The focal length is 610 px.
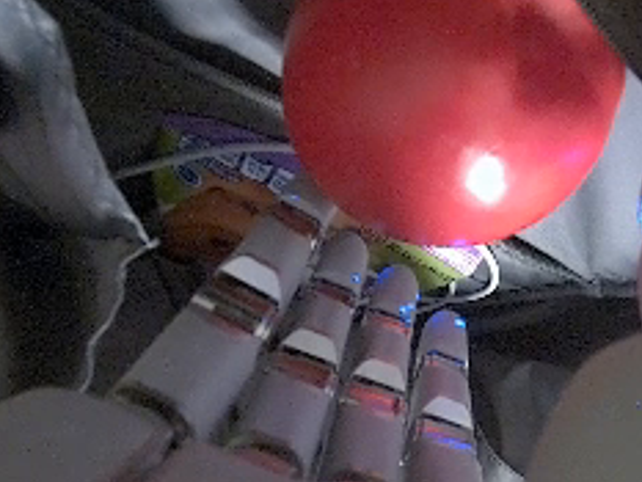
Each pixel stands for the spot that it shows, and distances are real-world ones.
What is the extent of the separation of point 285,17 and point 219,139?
0.06m

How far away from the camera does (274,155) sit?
245mm

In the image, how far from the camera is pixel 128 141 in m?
0.25

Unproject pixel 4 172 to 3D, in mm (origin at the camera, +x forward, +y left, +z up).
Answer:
(181, 81, 15)

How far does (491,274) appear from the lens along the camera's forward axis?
0.28m

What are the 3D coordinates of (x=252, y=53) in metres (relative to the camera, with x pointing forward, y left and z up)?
(0.205, 0.019, 0.052)

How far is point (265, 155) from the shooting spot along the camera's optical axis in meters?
0.25

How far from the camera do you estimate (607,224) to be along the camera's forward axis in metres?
0.22

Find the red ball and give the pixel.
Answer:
(453, 70)

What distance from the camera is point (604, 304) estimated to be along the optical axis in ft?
0.88

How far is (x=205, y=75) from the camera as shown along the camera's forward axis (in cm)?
21.0

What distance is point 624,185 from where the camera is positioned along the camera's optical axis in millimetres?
205
